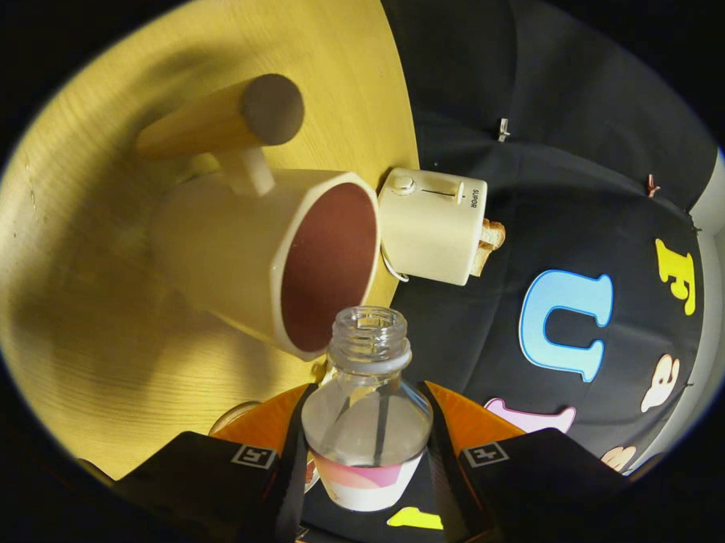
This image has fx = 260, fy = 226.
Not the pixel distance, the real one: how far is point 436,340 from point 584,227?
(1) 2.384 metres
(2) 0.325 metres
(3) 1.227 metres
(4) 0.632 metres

(4)

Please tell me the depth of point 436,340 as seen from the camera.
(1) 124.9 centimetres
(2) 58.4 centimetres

(2)

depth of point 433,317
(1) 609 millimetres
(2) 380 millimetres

(1)

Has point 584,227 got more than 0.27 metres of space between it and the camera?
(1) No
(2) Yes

(2)

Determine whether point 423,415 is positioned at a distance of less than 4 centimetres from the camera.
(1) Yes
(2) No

(2)

